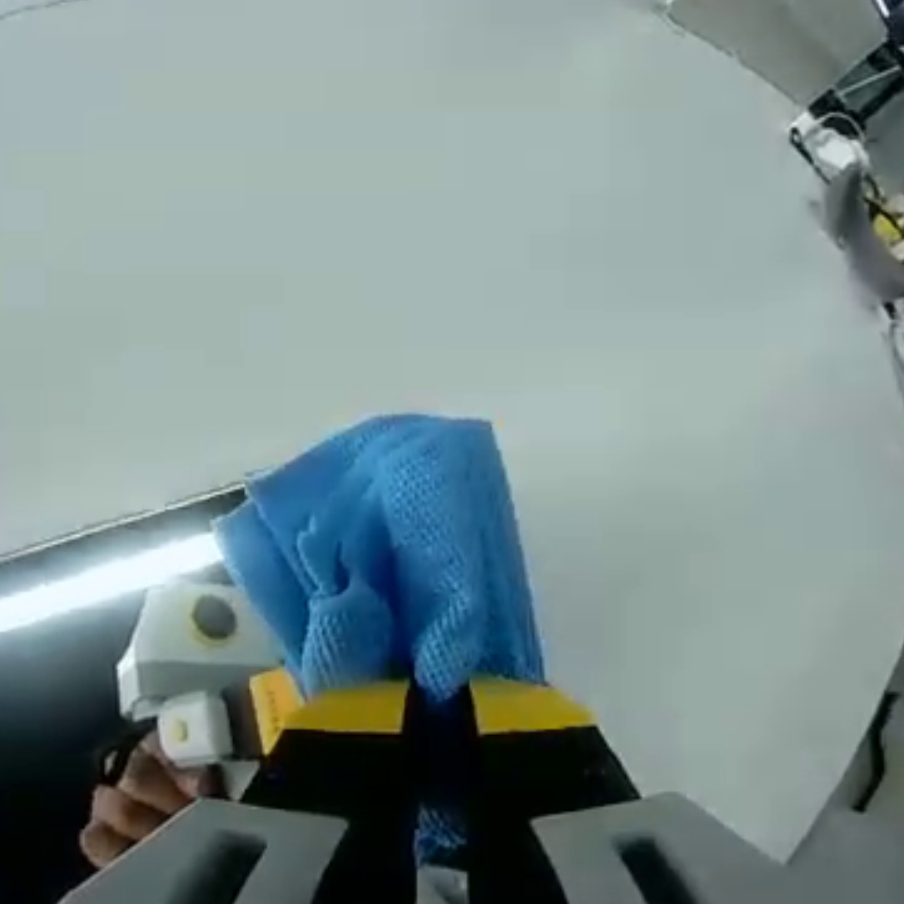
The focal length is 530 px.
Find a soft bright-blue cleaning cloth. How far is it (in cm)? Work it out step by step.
Location: (405, 545)
Endpoints: (247, 592), (519, 537)
Size in the image = √((519 − 247)² + (592 − 537)²) = 278 px
True size ≈ 6.5 cm
Depth = focal length × true size / size in the image = 530 × 6.5 / 278 = 12.4 cm
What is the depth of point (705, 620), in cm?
18.6
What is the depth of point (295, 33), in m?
0.20
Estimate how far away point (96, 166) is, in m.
0.14
